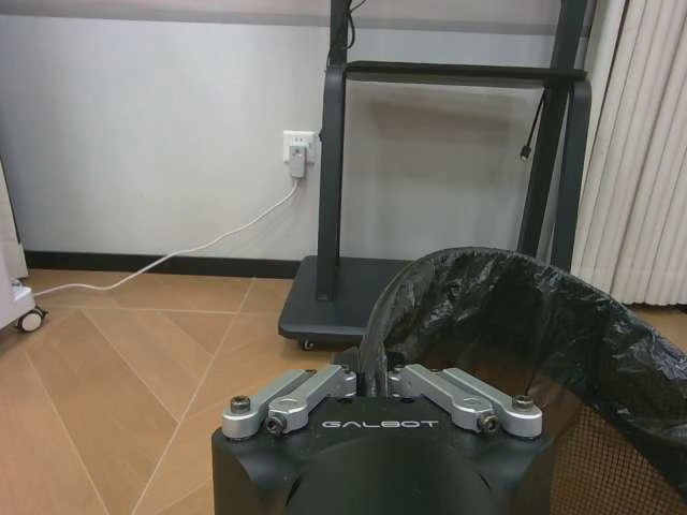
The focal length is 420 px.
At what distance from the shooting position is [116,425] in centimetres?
69.2

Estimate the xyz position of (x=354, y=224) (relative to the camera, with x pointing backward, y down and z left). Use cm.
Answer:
(-124.2, -11.7, -2.9)

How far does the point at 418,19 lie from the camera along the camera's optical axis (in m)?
1.050

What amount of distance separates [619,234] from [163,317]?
3.869 feet

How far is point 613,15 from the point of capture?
0.935 m

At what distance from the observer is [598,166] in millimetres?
1037

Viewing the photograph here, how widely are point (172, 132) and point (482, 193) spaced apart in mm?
880

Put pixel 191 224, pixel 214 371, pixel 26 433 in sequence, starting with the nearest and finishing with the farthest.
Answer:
pixel 26 433
pixel 214 371
pixel 191 224

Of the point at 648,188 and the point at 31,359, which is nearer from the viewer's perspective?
the point at 31,359

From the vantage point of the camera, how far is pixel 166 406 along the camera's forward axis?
2.436 feet

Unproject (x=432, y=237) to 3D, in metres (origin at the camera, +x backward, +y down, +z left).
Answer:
(-1.256, -0.080, -0.258)

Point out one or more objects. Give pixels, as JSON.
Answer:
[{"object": "bin", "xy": [505, 310]}]

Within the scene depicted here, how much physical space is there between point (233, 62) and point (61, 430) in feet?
2.969

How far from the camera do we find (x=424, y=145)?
1160 millimetres

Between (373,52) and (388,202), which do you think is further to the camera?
(388,202)

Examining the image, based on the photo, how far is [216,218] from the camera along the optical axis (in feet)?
4.049

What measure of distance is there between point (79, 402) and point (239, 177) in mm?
688

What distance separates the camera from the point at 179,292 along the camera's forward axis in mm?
1173
